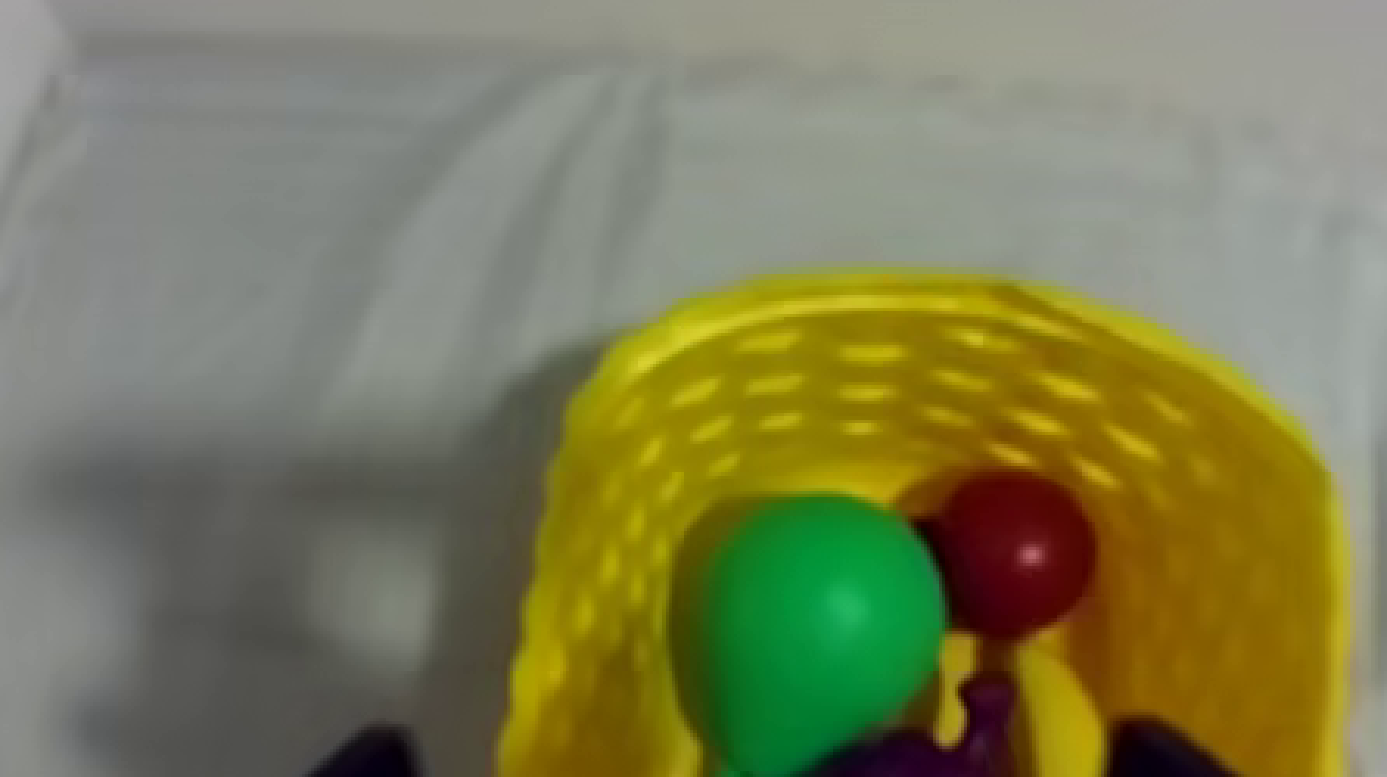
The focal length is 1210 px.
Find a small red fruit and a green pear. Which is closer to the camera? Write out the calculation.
Small red fruit: pixel (1012, 545), depth ≈ 34.9 cm
Green pear: pixel (810, 638), depth ≈ 30.7 cm
Depths: 30.7 < 34.9
Answer: green pear
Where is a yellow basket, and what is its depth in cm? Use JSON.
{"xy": [589, 592], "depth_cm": 29.1}
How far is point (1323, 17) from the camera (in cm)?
37.8
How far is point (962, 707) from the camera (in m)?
0.358
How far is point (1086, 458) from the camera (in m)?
0.348
